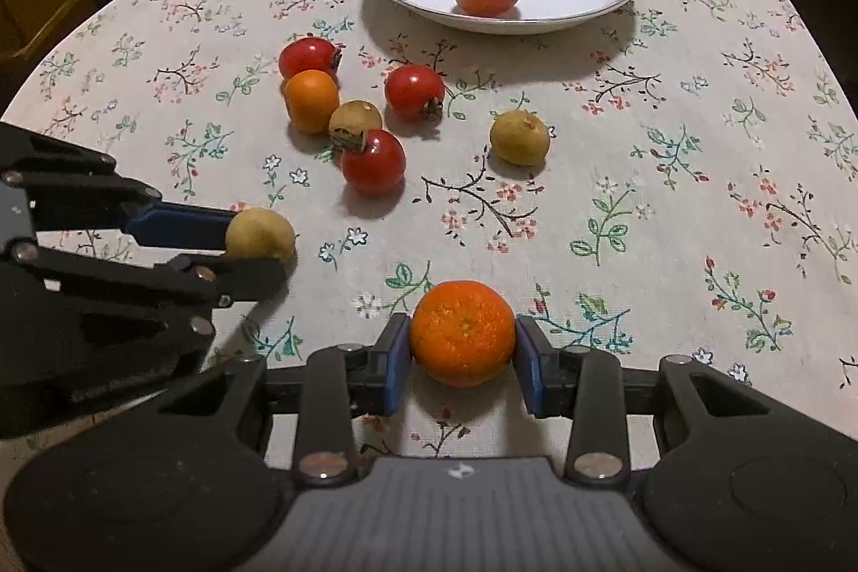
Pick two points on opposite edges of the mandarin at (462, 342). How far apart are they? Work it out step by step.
Physical span ≈ 3.2 cm
Endpoints: (462, 280), (462, 388)
Span in pixels = 388 − 280 = 108 px
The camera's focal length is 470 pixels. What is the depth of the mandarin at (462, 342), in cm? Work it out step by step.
Depth = focal length × physical span ÷ span in pixels = 470 × 3.2 ÷ 108 = 13.9 cm
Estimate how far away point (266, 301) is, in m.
0.185
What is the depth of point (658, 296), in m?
0.182
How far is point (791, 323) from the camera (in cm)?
17.0
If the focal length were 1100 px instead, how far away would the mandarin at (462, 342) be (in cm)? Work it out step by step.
Depth = focal length × physical span ÷ span in pixels = 1100 × 3.2 ÷ 108 = 32.6 cm
